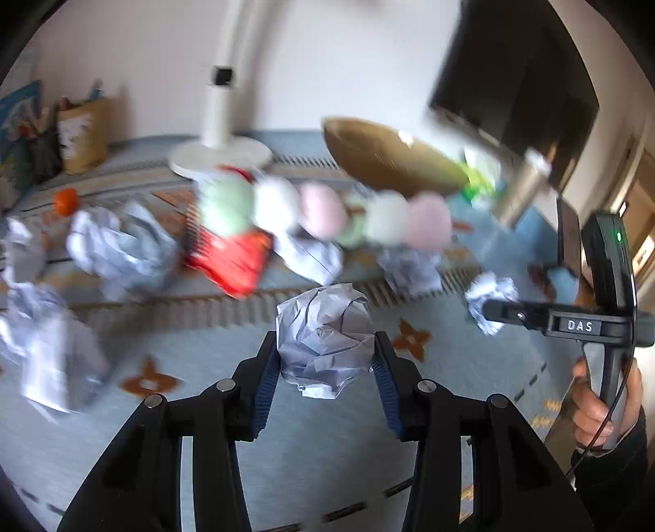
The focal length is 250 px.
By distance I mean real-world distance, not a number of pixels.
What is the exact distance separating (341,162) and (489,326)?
0.286 meters

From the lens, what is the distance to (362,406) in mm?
154

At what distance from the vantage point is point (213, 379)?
140mm

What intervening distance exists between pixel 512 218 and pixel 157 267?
2.054 ft

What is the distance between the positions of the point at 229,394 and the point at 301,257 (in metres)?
0.141

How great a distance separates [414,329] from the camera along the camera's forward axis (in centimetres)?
20.9

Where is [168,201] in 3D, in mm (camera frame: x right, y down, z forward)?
(-180, -83, 243)

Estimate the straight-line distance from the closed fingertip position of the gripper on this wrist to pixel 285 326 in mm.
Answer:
32

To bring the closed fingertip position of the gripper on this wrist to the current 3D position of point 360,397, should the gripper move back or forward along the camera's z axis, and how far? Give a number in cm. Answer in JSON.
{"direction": "forward", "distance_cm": 2.8}

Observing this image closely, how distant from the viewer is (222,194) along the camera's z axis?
160mm

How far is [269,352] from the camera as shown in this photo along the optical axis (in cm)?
9.7

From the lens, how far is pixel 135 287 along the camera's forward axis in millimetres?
162

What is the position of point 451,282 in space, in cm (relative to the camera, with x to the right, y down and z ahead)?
(15.0, 1.1, 27.1)

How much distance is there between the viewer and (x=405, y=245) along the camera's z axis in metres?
0.214

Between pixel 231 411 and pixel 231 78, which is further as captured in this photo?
pixel 231 78

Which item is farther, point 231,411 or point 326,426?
point 326,426

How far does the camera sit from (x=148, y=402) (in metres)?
0.060

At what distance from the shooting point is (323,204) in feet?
0.618

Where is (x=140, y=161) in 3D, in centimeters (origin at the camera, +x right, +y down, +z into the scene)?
(-29.0, -17.6, 28.9)

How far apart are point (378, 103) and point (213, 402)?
0.532m

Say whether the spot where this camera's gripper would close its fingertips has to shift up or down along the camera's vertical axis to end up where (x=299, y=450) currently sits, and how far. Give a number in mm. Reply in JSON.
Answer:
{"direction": "down", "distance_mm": 73}

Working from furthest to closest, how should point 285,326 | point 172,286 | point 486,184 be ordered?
point 486,184, point 172,286, point 285,326

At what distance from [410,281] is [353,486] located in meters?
0.182

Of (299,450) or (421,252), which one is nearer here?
(299,450)

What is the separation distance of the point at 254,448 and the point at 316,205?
0.174 m

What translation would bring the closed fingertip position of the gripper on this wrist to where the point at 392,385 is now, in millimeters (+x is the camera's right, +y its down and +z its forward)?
(24, 4, -51)

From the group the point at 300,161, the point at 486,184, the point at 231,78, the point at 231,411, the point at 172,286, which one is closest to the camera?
the point at 231,411
